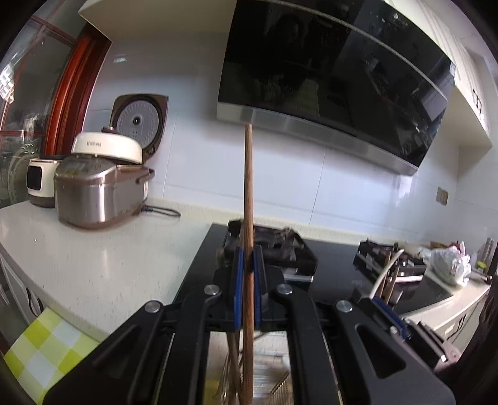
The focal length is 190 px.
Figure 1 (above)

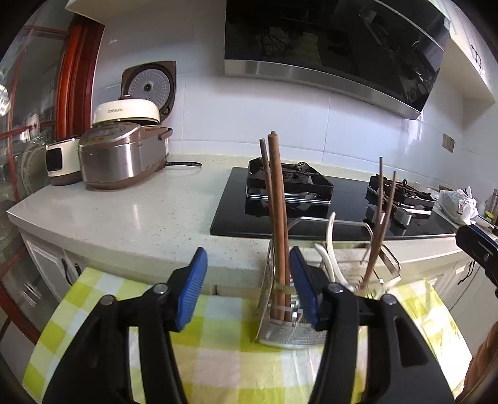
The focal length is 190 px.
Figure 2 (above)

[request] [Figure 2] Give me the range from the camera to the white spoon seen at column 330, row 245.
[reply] Approx. 20.8 cm.
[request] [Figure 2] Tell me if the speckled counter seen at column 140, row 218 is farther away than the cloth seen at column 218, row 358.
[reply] Yes.
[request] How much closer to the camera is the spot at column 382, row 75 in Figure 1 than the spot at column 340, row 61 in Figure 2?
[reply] 6.6 cm.
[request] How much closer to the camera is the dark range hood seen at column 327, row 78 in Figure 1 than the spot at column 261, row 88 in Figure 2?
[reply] 19.3 cm.
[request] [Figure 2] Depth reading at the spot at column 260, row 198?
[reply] Approx. 44.0 cm.
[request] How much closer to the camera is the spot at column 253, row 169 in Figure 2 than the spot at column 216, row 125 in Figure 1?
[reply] 12.3 cm.
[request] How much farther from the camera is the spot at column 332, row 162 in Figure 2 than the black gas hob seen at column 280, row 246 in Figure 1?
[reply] 36.0 cm.
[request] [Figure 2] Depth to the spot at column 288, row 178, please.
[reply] Approx. 44.9 cm.
